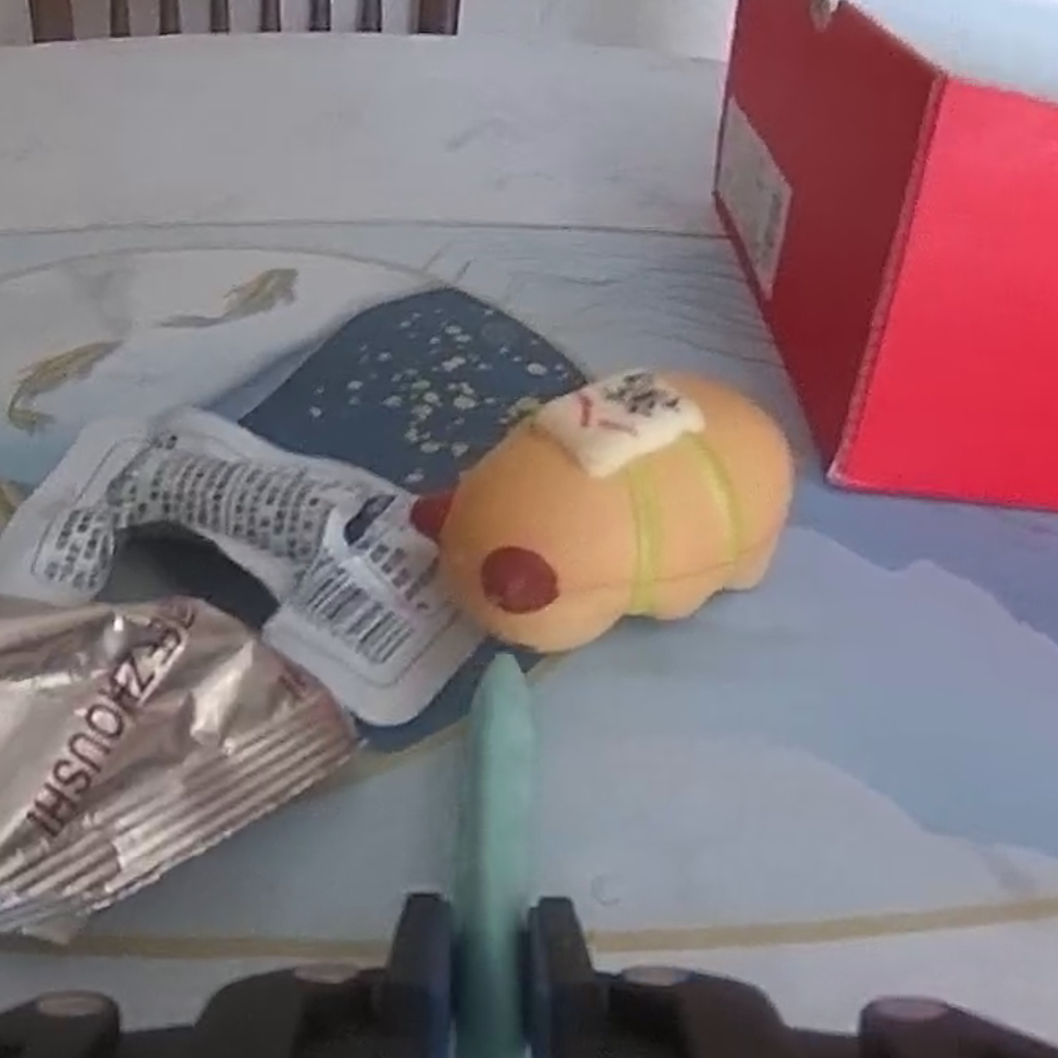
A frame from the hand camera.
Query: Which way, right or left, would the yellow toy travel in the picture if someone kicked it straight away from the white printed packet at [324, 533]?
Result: Right.
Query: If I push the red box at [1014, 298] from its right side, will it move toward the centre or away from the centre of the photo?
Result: Toward the centre.
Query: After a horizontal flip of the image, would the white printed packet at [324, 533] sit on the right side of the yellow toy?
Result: Yes.
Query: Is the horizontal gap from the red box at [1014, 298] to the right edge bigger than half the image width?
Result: No.
